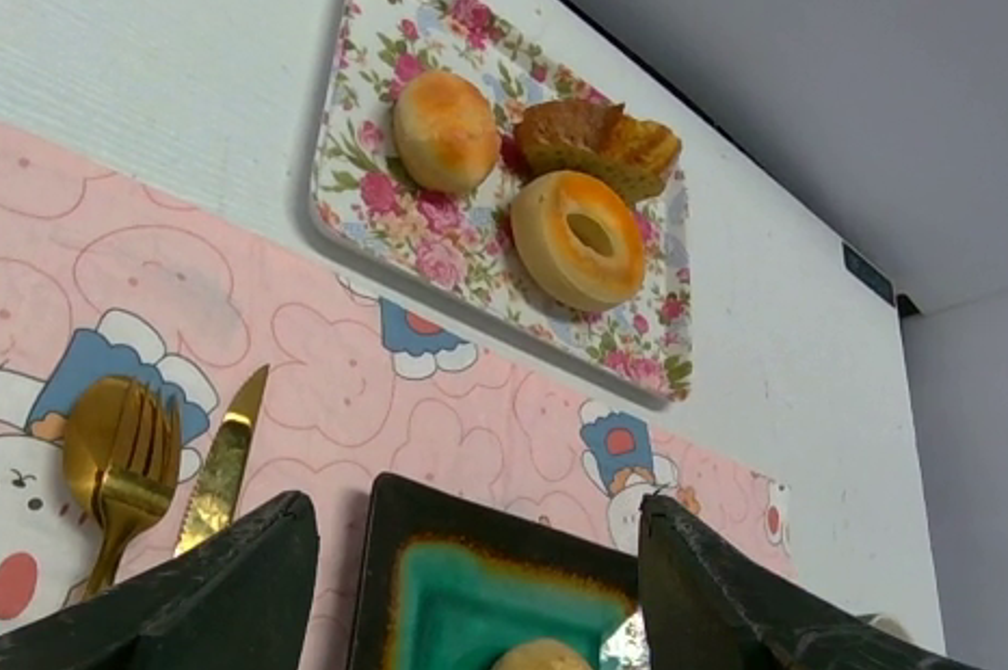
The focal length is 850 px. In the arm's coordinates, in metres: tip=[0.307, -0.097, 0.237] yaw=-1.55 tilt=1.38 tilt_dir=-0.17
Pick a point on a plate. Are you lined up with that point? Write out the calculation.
Plate: at (414, 20)
Spot straight below the gripper: (62, 651)
Error right in the image ~ 0.114 m
Error up in the image ~ 0.379 m
Image right, in the arm's axes = (cos(yaw), sin(yaw)) = (cos(-1.55), sin(-1.55)) = (0.021, -1.000)
Image up, in the arm's axes = (-sin(yaw), cos(yaw)) = (1.000, 0.021)
Move = error right * image right + error up * image up = 0.114 * (0.021, -1.000) + 0.379 * (1.000, 0.021) = (0.381, -0.106) m
Target = tip + move = (0.307, -0.097) + (0.381, -0.106) = (0.688, -0.203) m
Distance to move = sqrt(0.381**2 + (-0.106)**2) = 0.395 m
Lined up (within 0.02 m)? 0.395 >= 0.02, so no
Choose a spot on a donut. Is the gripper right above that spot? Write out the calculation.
Donut: at (576, 232)
Spot straight below the gripper: (62, 651)
Error right in the image ~ 0.229 m
Error up in the image ~ 0.269 m
Image right, in the arm's axes = (cos(yaw), sin(yaw)) = (cos(-1.55), sin(-1.55)) = (0.021, -1.000)
Image up, in the arm's axes = (-sin(yaw), cos(yaw)) = (1.000, 0.021)
Move = error right * image right + error up * image up = 0.229 * (0.021, -1.000) + 0.269 * (1.000, 0.021) = (0.274, -0.223) m
Target = tip + move = (0.307, -0.097) + (0.274, -0.223) = (0.581, -0.320) m
Distance to move = sqrt(0.274**2 + (-0.223)**2) = 0.353 m
Lined up (within 0.02 m)? 0.353 >= 0.02, so no
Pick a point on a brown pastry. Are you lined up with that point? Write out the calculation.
Brown pastry: at (591, 139)
Spot straight below the gripper: (62, 651)
Error right in the image ~ 0.208 m
Error up in the image ~ 0.308 m
Image right, in the arm's axes = (cos(yaw), sin(yaw)) = (cos(-1.55), sin(-1.55)) = (0.021, -1.000)
Image up, in the arm's axes = (-sin(yaw), cos(yaw)) = (1.000, 0.021)
Move = error right * image right + error up * image up = 0.208 * (0.021, -1.000) + 0.308 * (1.000, 0.021) = (0.312, -0.202) m
Target = tip + move = (0.307, -0.097) + (0.312, -0.202) = (0.619, -0.299) m
Distance to move = sqrt(0.312**2 + (-0.202)**2) = 0.372 m
Lined up (within 0.02 m)? 0.372 >= 0.02, so no
